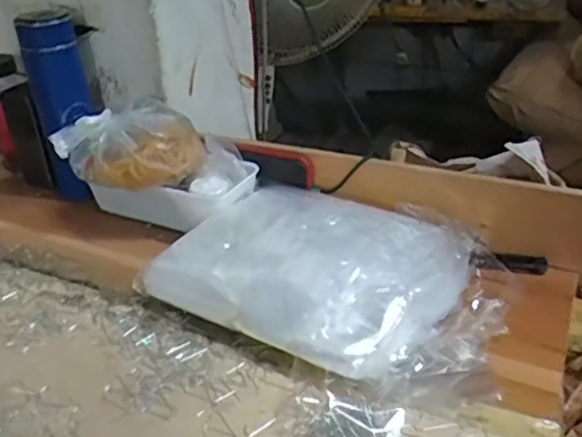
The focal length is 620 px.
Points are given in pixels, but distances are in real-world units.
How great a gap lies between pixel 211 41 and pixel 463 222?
15.96 inches

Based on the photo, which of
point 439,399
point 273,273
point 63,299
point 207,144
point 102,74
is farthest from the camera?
point 102,74

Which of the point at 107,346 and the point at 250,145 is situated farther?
the point at 250,145

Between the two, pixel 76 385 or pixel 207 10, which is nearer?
pixel 76 385

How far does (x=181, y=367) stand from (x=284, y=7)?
29.15 inches

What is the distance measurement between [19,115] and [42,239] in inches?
6.70

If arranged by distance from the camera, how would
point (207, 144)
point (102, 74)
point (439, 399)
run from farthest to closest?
point (102, 74) > point (207, 144) > point (439, 399)

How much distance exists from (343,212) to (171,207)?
192mm

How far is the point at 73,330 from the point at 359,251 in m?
0.27

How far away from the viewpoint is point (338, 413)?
0.47 meters

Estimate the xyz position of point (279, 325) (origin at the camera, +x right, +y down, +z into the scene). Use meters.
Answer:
(-0.009, 0.089, 0.518)

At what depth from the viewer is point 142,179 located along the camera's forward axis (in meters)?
0.65

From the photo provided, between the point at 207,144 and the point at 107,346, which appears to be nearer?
the point at 107,346

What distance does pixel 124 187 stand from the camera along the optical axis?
0.66m

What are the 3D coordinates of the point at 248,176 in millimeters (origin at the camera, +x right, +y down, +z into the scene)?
(-47, -46, 684)

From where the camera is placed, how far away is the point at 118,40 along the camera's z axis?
2.365ft

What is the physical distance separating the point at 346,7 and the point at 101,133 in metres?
0.83

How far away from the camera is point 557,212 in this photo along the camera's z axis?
1.916ft

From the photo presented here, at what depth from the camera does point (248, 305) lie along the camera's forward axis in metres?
0.54

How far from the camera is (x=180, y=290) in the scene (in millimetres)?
574

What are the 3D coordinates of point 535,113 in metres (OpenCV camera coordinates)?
(0.669, -0.287, 1.694)

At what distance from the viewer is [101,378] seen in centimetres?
52.2

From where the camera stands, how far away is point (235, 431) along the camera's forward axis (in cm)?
47.1
